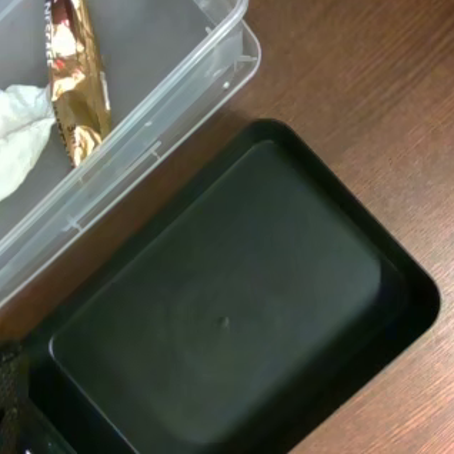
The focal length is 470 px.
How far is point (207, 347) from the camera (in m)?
0.363
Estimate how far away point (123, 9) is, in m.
0.378
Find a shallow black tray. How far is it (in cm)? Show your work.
Pixel: (263, 297)
Edge pixels: (134, 236), (312, 427)
Size in pixels = √((312 − 134)² + (427 − 236)²) = 261 px
Physical size ≈ 20.2 cm
Depth = focal length × physical size ÷ size in pixels = 470 × 20.2 ÷ 261 = 36.4 cm
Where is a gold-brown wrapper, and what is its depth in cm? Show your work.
Pixel: (72, 46)
Edge pixels: (48, 67), (101, 59)
Size in pixels = √((101 − 48)² + (67 − 59)²) = 54 px
Physical size ≈ 3.9 cm
Depth = focal length × physical size ÷ size in pixels = 470 × 3.9 ÷ 54 = 33.9 cm
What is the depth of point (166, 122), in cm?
35.2
